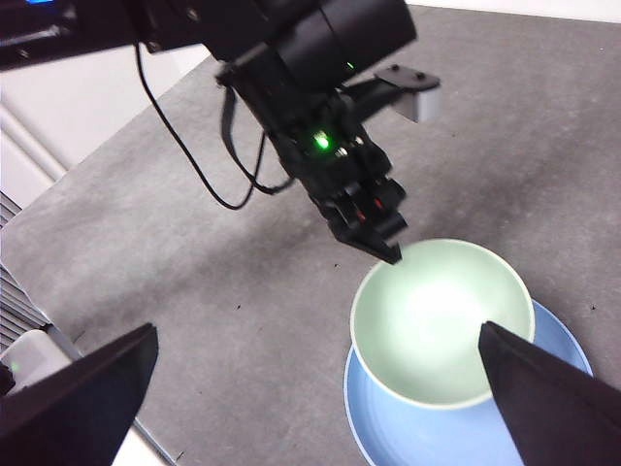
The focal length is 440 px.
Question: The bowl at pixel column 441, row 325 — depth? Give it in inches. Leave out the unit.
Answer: 14.6

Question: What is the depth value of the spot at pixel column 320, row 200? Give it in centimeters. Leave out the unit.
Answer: 31.0

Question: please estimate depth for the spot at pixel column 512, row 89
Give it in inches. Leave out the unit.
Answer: 23.5

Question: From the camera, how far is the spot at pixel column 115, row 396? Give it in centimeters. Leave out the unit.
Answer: 10.2

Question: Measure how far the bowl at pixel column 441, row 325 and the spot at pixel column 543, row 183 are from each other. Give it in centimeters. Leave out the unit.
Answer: 23.4

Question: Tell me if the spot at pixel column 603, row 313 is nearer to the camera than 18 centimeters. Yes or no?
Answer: no

